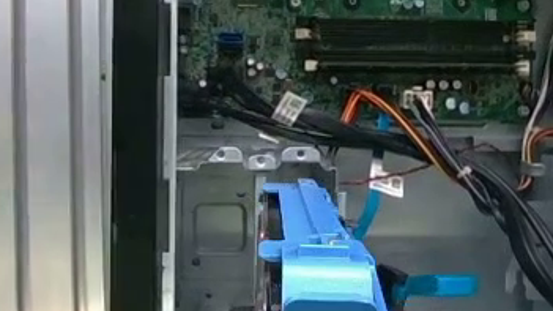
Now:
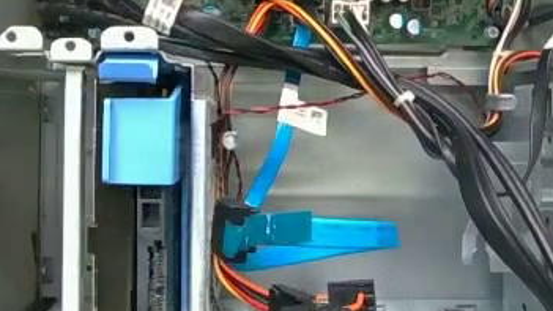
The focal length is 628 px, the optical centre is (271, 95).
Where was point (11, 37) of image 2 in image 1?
[221, 154]
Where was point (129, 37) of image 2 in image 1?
[301, 153]
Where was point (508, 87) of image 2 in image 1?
[537, 156]
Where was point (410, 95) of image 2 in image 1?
[468, 169]
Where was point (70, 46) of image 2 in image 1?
[260, 160]
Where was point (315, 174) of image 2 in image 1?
[384, 219]
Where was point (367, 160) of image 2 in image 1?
[425, 208]
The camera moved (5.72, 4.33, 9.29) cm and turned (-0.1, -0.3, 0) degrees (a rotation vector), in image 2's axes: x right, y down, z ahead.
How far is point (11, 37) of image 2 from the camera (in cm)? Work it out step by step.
Match in image 1: (221, 154)
Lens distortion: small
Corrected for the turn = (221, 154) rotated by (0.1, 0.3, 0) degrees = (224, 153)
Shift in x = 224 − 11 = 213 px
Pixels from centre = 224 − 271 = -47 px
Depth = (focal length × move right − pixels from centre × move ahead) / shift = (628 × 5.72 − (-47) × 9.29) / 213 = (3592.16 − (-436.63)) / 213 = 4028.79 / 213 = 18.9 cm
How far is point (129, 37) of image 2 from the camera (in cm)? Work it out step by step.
Match in image 1: (301, 153)
Lens distortion: small
Corrected for the turn = (301, 153) rotated by (0.1, 0.3, 0) degrees = (304, 152)
Shift in x = 304 − 129 = 175 px
Pixels from centre = 304 − 271 = 33 px
Depth = (focal length × move right − pixels from centre × move ahead) / shift = (628 × 5.72 − 33 × 9.29) / 175 = (3592.16 − 306.57) / 175 = 3285.59 / 175 = 18.8 cm
